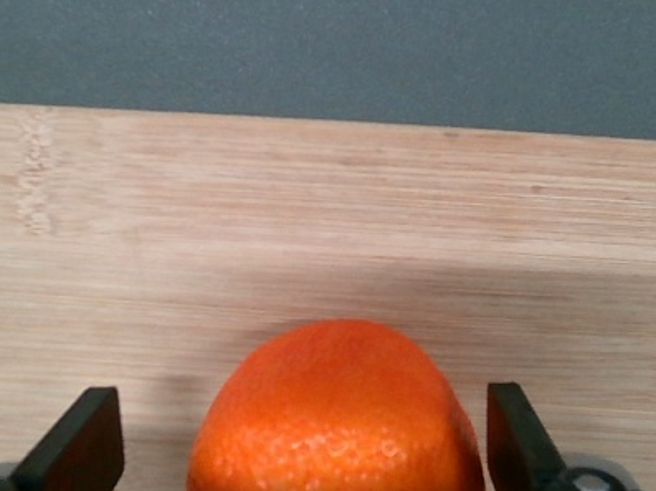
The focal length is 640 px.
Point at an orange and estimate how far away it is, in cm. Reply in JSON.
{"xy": [336, 463], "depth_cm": 12.1}
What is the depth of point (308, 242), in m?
0.173
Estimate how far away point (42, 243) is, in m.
0.174
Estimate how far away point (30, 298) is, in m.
0.176
